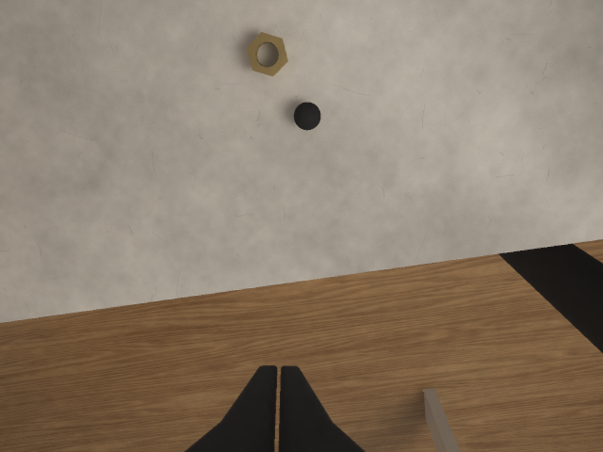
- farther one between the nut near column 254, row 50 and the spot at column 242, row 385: The spot at column 242, row 385.
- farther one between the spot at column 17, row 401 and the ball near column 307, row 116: The spot at column 17, row 401.
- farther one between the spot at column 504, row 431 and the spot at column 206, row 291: The spot at column 504, row 431.
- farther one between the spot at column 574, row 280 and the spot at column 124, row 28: The spot at column 574, row 280.
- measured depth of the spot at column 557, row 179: 0.417 meters.
